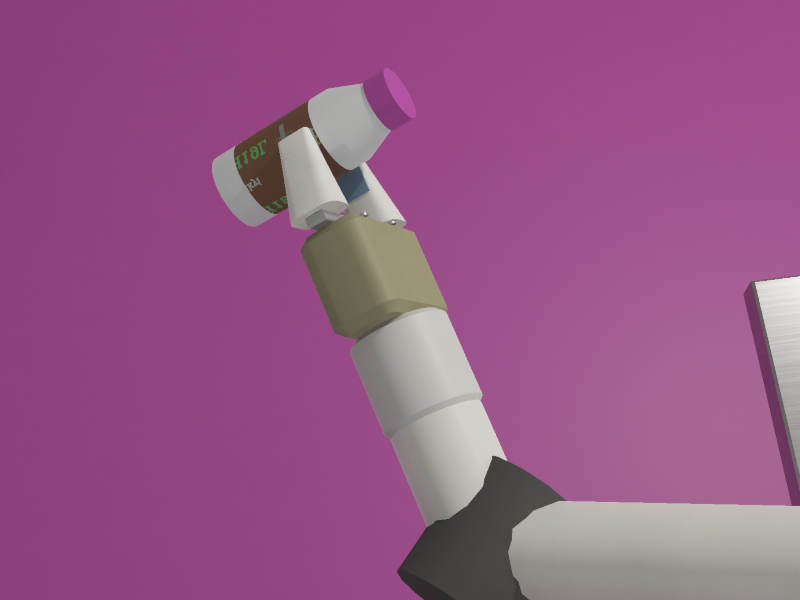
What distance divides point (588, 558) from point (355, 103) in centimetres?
26.0

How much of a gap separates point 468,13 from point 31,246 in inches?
24.70

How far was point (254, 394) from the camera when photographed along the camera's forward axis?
177.3cm

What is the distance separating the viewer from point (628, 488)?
1.733 m

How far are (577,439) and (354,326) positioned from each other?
1043 millimetres

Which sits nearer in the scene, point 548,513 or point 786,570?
point 786,570

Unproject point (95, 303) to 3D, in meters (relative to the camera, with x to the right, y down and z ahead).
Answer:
(-0.365, 0.004, 1.814)

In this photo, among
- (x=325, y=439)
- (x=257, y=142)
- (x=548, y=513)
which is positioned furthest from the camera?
(x=325, y=439)

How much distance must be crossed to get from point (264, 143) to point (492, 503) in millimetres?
225

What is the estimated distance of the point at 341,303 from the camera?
747mm

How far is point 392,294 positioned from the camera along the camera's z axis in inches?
29.21

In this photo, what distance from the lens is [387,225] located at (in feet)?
2.558

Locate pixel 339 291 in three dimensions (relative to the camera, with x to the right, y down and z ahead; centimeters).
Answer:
(-3.0, -0.4, 74.8)

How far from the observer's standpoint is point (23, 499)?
1730 millimetres

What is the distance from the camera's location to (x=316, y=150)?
769 millimetres

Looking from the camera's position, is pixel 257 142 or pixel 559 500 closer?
pixel 559 500

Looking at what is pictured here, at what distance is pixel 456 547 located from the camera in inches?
28.22

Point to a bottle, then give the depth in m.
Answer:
(336, 134), 0.778 m
